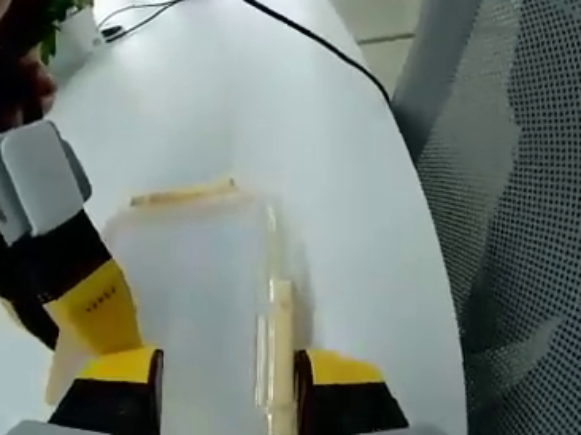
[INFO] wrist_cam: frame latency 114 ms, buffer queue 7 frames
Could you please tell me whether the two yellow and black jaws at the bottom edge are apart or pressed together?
The two jaws are apart, with a gap between them.
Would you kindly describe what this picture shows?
Yellow and black gripper parts are seen over a white table holding a pale, see-through rectangular object with yellowish edge pieces, with a grey mesh surface along the right side.
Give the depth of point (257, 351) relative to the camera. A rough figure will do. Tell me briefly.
Measured from the camera, point (257, 351) is 189 mm away.
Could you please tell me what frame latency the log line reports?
The log line reports a frame latency of 114 ms.
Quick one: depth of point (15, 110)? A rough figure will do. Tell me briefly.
In this image, the depth of point (15, 110) is roughly 76 mm.
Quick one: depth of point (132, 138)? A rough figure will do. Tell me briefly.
The distance between the lens and point (132, 138) is 339 mm.
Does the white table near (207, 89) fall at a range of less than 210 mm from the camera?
No.
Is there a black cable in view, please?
Yes, a black cable is visible near the top of the photo.
